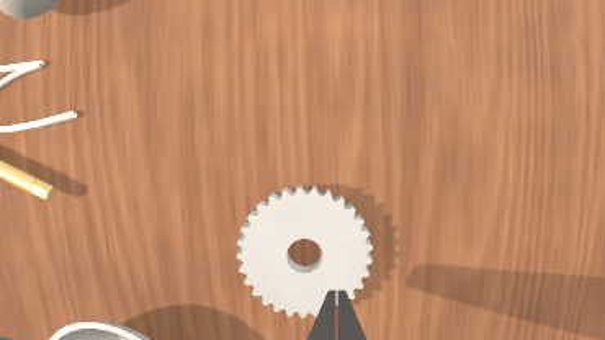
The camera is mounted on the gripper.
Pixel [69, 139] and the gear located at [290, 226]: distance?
Just about 11 centimeters.
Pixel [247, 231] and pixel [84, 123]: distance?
Just about 9 centimeters.
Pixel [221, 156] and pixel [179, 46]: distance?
Just about 5 centimeters.
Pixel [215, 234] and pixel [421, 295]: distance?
Just about 10 centimeters.
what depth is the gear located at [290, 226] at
Estimated at 16 centimeters.
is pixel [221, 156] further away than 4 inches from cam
yep
